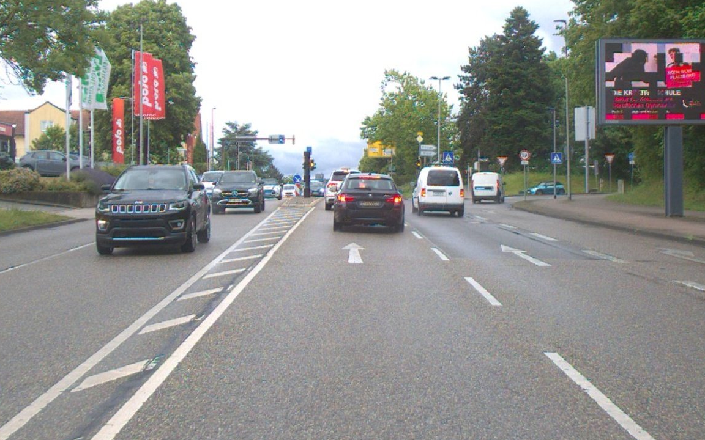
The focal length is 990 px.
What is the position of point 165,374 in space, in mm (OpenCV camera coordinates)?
(-1404, 1102, 7515)

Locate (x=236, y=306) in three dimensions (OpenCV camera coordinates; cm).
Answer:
(-129, 92, 1113)

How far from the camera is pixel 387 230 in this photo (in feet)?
87.9

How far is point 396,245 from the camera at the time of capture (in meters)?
21.5

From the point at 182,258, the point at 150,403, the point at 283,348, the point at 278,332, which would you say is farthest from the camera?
the point at 182,258

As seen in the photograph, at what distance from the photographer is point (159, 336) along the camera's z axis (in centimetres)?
928

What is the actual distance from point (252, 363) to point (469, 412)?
223 cm

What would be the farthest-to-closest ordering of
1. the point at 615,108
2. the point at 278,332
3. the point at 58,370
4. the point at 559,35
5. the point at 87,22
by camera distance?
the point at 559,35
the point at 615,108
the point at 87,22
the point at 278,332
the point at 58,370

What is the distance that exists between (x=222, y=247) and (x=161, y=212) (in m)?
1.88

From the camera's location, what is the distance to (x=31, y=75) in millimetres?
29681

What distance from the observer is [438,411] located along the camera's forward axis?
6.45m

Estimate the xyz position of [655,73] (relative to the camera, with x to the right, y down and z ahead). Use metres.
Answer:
(10.29, -4.73, 33.12)

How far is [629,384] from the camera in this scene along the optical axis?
748cm

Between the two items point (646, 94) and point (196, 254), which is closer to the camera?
point (196, 254)

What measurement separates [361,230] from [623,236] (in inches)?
271

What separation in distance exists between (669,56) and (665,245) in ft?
43.9

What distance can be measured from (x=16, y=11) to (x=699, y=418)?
76.0ft

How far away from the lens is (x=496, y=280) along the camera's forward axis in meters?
14.3

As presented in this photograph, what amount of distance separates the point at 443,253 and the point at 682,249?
211 inches

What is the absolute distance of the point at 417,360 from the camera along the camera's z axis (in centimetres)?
816

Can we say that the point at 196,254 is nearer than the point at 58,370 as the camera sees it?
No

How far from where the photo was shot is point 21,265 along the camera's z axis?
17296mm

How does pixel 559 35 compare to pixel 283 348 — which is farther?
pixel 559 35
